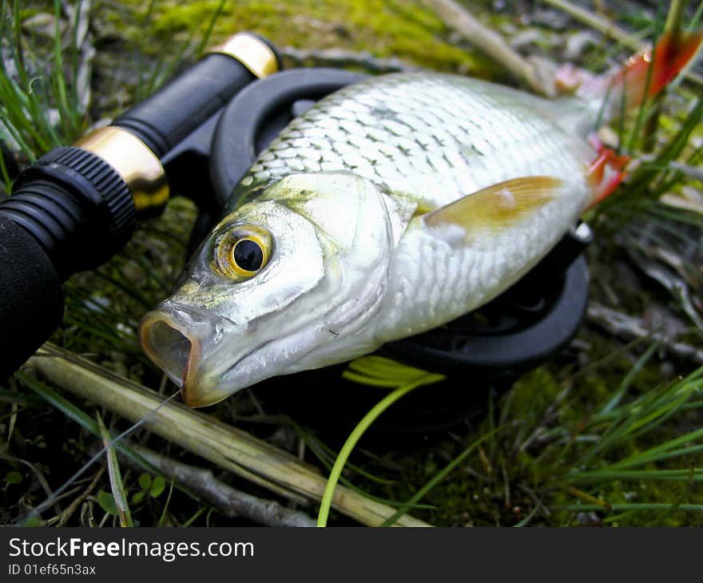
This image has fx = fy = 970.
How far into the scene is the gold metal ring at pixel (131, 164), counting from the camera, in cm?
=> 18.7 centimetres or so.
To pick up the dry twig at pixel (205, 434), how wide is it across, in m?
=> I'd estimate 0.007 metres.
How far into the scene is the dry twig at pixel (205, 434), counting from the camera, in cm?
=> I'd estimate 18.7 centimetres.
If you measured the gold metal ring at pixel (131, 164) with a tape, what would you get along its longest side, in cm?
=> Roughly 2.0 centimetres.
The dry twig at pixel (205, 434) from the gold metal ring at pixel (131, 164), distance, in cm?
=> 5.4 centimetres or so.
